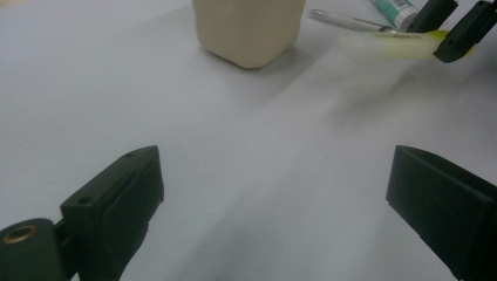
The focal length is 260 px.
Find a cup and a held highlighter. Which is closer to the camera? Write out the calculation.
Cup: pixel (249, 29), depth ≈ 19.7 cm
Held highlighter: pixel (397, 45), depth ≈ 17.5 cm
Comparison: 17.5 < 19.7
Answer: held highlighter
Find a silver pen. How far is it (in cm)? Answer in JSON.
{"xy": [345, 20], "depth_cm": 29.6}
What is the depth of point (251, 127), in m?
0.192
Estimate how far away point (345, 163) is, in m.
0.175
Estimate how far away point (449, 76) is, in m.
0.244
